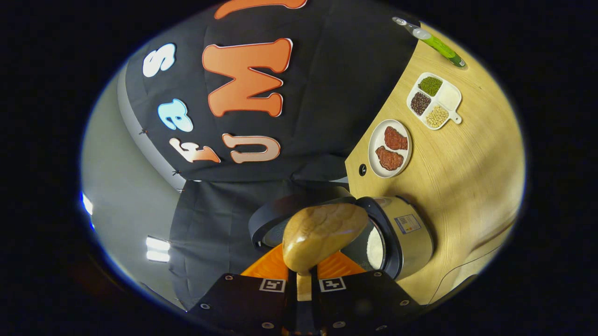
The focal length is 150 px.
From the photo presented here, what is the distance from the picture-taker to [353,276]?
0.210ft

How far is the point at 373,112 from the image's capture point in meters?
0.54

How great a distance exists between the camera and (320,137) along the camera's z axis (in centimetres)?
67.7

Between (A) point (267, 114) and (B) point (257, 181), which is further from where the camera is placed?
(B) point (257, 181)

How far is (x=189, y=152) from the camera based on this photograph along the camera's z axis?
69.6 centimetres

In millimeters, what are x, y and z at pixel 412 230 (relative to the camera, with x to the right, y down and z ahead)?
(206, 124, 197)

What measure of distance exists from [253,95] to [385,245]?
614 mm

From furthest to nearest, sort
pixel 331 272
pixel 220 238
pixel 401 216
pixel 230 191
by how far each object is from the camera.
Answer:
1. pixel 230 191
2. pixel 220 238
3. pixel 401 216
4. pixel 331 272

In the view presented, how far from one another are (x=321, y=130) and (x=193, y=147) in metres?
0.68

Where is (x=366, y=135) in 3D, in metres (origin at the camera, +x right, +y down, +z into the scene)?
(0.301, -0.182, 0.612)

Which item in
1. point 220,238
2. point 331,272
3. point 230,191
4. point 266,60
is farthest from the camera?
point 230,191

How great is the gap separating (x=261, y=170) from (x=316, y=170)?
33.0 centimetres

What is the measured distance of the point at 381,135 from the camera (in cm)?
48.6

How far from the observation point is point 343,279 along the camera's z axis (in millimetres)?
63

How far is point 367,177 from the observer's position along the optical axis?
60.1 cm

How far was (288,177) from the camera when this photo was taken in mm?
948

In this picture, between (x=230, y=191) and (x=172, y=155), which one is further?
(x=230, y=191)

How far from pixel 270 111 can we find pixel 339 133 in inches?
12.83

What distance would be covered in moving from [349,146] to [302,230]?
729 mm

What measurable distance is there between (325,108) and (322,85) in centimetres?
11.3

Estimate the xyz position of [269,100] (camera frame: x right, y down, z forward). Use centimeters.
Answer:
(-11.1, -29.3, 48.6)

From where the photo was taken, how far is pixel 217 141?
2.120ft

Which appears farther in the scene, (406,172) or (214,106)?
(214,106)
